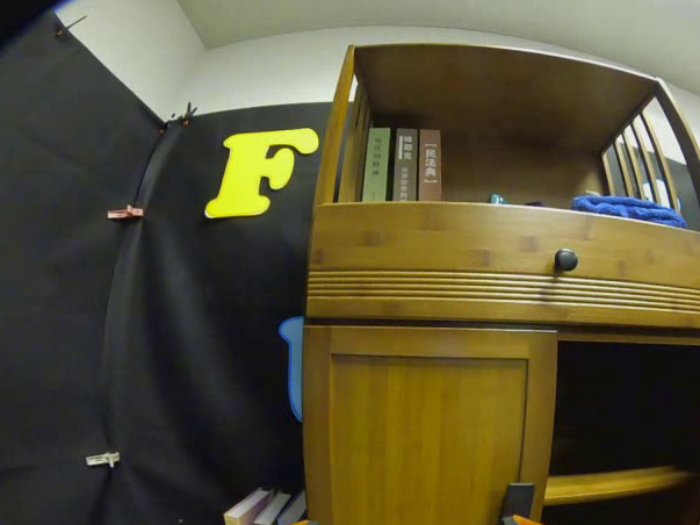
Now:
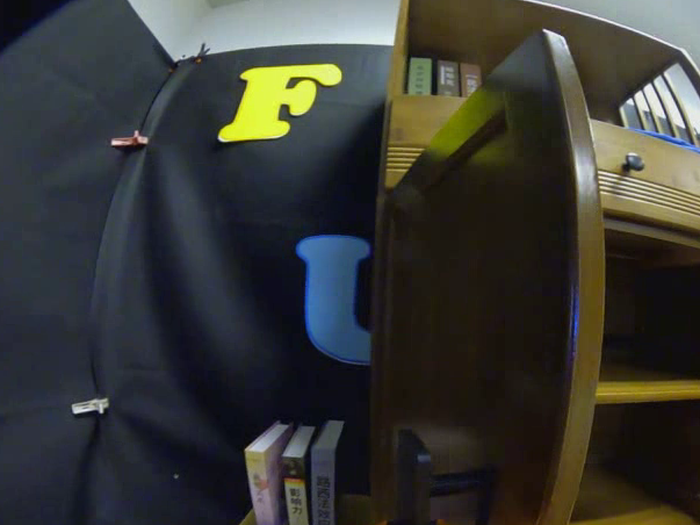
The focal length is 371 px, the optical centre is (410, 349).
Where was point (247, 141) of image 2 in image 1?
[231, 217]
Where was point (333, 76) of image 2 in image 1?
[310, 142]
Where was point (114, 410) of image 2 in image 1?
[124, 463]
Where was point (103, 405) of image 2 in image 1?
[115, 459]
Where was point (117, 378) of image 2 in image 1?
[126, 435]
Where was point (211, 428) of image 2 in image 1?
[211, 484]
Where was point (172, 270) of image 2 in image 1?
[170, 343]
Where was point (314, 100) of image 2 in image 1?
[292, 171]
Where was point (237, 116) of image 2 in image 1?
[221, 190]
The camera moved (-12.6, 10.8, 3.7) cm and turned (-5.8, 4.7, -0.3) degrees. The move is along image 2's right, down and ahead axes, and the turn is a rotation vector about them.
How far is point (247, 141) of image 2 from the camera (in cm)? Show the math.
Same point in image 1: (231, 217)
Lens distortion: too large to triangulate
Depth ≈ 71.2 cm
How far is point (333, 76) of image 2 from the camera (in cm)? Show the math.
Same point in image 1: (310, 142)
Lens distortion: too large to triangulate
Depth ≈ 73.2 cm
